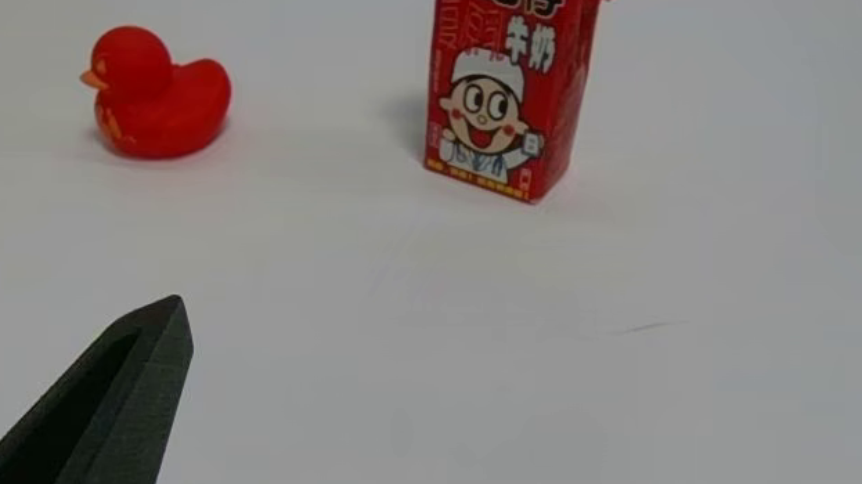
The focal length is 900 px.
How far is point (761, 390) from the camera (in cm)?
27.2
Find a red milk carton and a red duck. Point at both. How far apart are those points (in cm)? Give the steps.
Red milk carton: at (516, 56), depth: about 30.5 cm
Red duck: at (155, 96), depth: about 32.7 cm
Gap across the image: about 13.1 cm
Depth gap = 32.7 - 30.5 = 2.2 cm
Distance = sqrt(gap across the image^2 + depth gap^2) = sqrt(13.1^2 + 2.2^2) = 13.3 cm
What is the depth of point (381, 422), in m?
0.250
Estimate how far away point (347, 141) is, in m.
0.362
